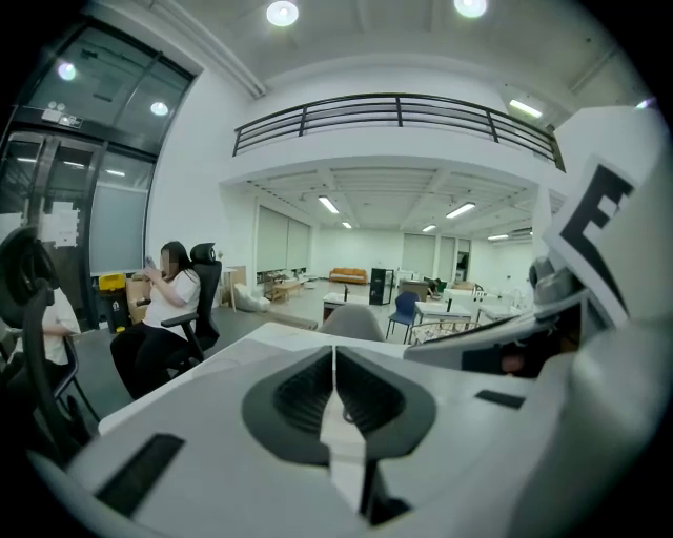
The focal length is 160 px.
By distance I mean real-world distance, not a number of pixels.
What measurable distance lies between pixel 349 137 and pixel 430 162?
106.2 cm

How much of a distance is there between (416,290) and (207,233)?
481.7cm

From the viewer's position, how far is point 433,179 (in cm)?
221.2

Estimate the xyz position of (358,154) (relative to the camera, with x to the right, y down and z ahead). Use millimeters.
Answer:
(291, -1405, 1687)

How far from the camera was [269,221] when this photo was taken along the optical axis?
4.063m

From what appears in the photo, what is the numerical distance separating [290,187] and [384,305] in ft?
12.499

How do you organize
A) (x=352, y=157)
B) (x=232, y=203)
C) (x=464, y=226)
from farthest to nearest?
(x=464, y=226), (x=232, y=203), (x=352, y=157)

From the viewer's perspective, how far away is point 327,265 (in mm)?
5581

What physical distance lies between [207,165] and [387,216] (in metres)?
4.619

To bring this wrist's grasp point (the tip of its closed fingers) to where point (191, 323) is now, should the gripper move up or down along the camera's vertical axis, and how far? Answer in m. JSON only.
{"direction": "down", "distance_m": 0.334}

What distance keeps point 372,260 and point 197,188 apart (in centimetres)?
484.7

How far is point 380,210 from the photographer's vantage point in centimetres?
451.6

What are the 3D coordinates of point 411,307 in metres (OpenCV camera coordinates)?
(1.229, 0.607, 2.340)

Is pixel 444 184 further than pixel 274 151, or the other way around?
pixel 444 184

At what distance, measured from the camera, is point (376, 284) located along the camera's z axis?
425.5cm

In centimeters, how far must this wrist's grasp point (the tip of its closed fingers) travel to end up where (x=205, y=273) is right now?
136.5

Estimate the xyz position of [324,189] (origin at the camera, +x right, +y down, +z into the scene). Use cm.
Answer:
(-22.4, -180.8, 336.3)

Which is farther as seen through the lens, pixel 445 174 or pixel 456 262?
pixel 456 262

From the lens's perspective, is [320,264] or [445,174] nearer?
[445,174]

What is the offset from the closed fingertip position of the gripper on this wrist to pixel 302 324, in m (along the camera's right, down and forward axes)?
(-0.555, 0.889, 2.495)

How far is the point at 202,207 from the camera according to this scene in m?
2.130

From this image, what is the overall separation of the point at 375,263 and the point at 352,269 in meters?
0.795

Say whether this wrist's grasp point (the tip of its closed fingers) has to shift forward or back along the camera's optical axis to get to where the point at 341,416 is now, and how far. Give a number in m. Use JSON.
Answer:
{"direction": "forward", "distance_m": 0.117}

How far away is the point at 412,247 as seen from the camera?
4807 millimetres

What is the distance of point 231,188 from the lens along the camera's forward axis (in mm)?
2638

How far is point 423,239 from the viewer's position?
469.5 centimetres

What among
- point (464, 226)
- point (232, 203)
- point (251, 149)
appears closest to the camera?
point (251, 149)
